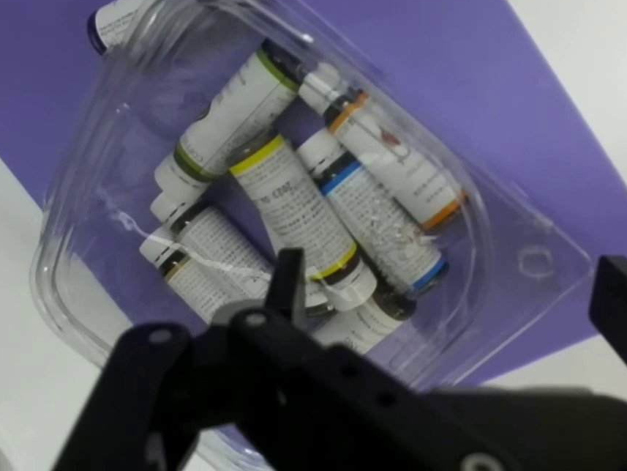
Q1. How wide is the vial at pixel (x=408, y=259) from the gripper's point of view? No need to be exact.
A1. 2 centimeters

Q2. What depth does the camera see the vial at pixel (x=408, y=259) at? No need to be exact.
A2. 22 centimeters

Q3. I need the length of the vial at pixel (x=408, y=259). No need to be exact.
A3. 8 centimeters

